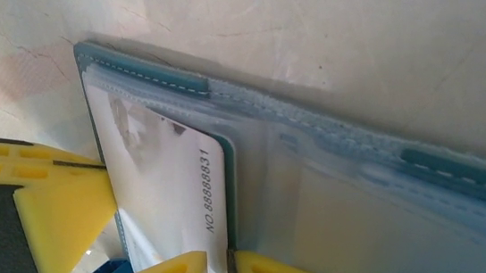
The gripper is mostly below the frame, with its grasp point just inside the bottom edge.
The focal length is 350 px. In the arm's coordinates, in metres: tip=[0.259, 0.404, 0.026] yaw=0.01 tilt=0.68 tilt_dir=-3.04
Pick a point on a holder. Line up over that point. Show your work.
Holder: pixel (360, 217)
Where the gripper would land: (228, 258)
Error right in the picture: about 0.029 m
Error up in the picture: about 0.027 m
Picture right, in the arm's axes = (cos(yaw), sin(yaw)) = (cos(0.01), sin(0.01)) = (1.000, 0.010)
Picture up, in the arm's axes = (-sin(yaw), cos(yaw)) = (-0.010, 1.000)
Move = error right * picture right + error up * picture up = 0.029 * (1.000, 0.010) + 0.027 * (-0.010, 1.000) = (0.029, 0.027) m
Goal = tip + move = (0.259, 0.404) + (0.029, 0.027) = (0.288, 0.431) m
Distance to move = sqrt(0.029^2 + 0.027^2) = 0.040 m
Lined up before the move (within 0.02 m)? 0.040 >= 0.02, so no
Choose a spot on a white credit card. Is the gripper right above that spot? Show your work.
White credit card: pixel (173, 190)
Where the gripper would land: (228, 258)
Error right in the picture: about -0.019 m
Error up in the picture: about 0.014 m
Picture right, in the arm's axes = (cos(yaw), sin(yaw)) = (cos(0.01), sin(0.01)) = (1.000, 0.010)
Picture up, in the arm's axes = (-sin(yaw), cos(yaw)) = (-0.010, 1.000)
Move = error right * picture right + error up * picture up = -0.019 * (1.000, 0.010) + 0.014 * (-0.010, 1.000) = (-0.019, 0.014) m
Goal = tip + move = (0.259, 0.404) + (-0.019, 0.014) = (0.240, 0.418) m
Distance to move = sqrt((-0.019)^2 + 0.014^2) = 0.024 m
Lined up (within 0.02 m)? 0.024 >= 0.02, so no
